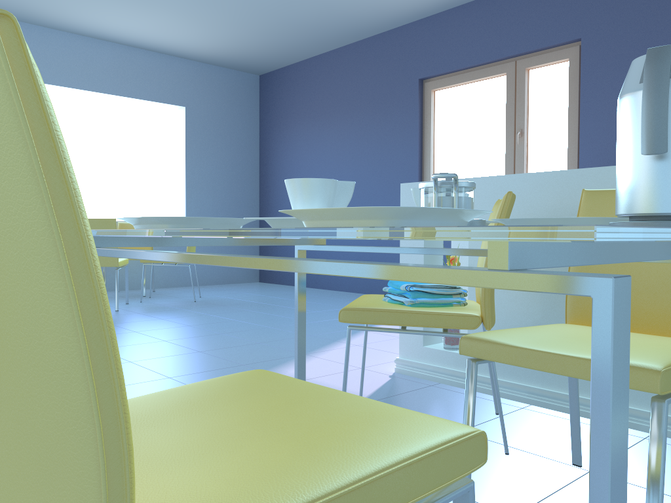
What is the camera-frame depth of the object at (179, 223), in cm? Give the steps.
Opposite edges: (117, 219), (253, 221)
Actual size across the view ≈ 25.3 cm
Size in the image = √((253 − 117)² + (221 − 219)²) = 136 px
Focal length ≈ 580 px
Depth = focal length × actual size / size in the image = 580 × 25.3 / 136 = 107.9 cm
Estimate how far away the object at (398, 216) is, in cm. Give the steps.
Opposite edges: (284, 213), (489, 214)
Actual size across the view ≈ 24.9 cm
Size in the image = √((489 − 284)² + (214 − 213)²) = 205 px
Depth = focal length × actual size / size in the image = 580 × 24.9 / 205 = 70.4 cm
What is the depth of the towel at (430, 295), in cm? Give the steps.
Opposite edges: (383, 291), (467, 294)
Actual size across the view ≈ 25.1 cm
Size in the image = √((467 − 383)² + (294 − 291)²) = 84 px
Depth = focal length × actual size / size in the image = 580 × 25.1 / 84 = 173.3 cm
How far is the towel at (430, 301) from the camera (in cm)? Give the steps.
Opposite edges: (383, 299), (466, 303)
Actual size across the view ≈ 25.2 cm
Size in the image = √((466 − 383)² + (303 − 299)²) = 83 px
Depth = focal length × actual size / size in the image = 580 × 25.2 / 83 = 176.1 cm
